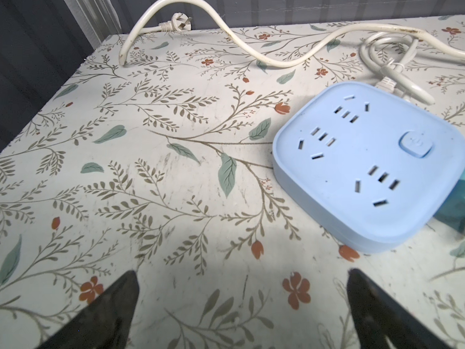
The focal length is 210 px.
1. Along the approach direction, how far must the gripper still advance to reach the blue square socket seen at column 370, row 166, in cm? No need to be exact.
Roughly 5 centimetres.
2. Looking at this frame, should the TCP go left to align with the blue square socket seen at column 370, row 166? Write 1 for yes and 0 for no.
0
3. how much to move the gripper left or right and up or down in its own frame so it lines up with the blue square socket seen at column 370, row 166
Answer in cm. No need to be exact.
8 centimetres to the right, then 3 centimetres up.
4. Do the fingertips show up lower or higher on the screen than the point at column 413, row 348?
Higher.
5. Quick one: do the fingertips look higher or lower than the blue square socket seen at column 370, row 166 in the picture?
Lower.
